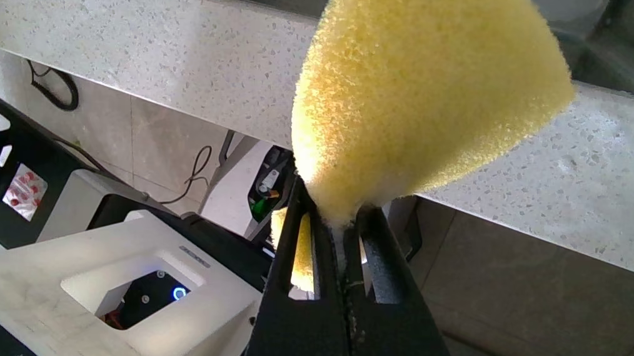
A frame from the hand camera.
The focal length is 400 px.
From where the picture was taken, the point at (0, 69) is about 1.64 metres away.
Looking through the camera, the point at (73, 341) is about 0.23 metres away.
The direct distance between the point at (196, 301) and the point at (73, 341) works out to 0.13 metres.
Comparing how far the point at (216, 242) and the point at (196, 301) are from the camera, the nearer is the point at (196, 301).
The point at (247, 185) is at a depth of 1.14 metres.
